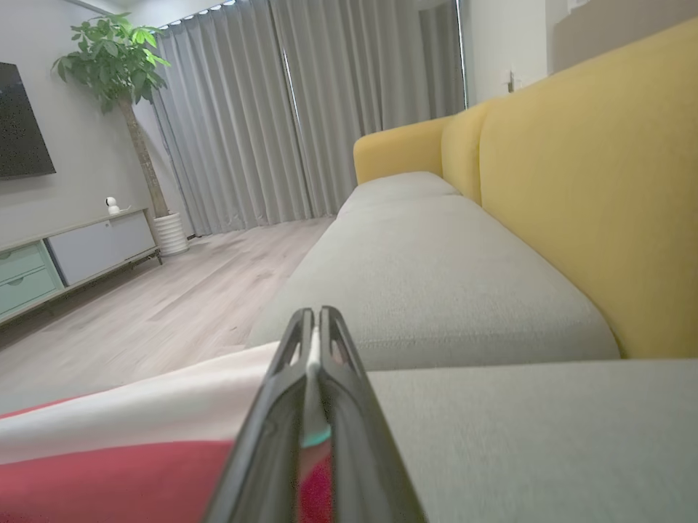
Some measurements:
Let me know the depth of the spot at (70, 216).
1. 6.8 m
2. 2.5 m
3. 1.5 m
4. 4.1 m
2.
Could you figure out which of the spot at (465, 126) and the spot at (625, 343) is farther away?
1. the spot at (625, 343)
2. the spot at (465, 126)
2.
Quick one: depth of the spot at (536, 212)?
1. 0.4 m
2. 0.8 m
2.
